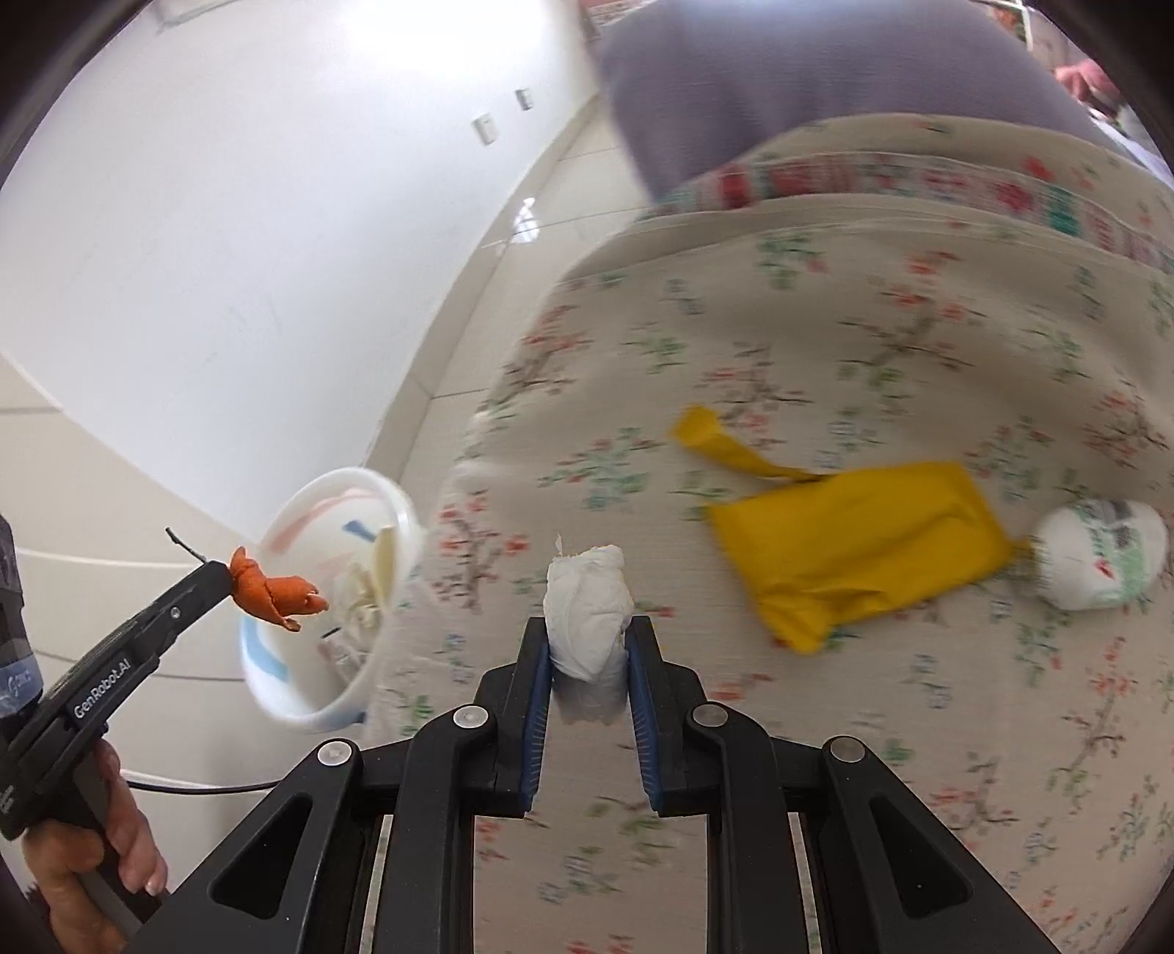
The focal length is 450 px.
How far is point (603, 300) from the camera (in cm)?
23.2
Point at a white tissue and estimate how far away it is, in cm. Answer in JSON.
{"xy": [588, 607], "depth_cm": 11.6}
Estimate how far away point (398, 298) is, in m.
0.697
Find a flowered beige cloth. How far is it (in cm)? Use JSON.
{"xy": [915, 286], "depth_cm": 12.4}
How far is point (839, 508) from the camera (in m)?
0.152
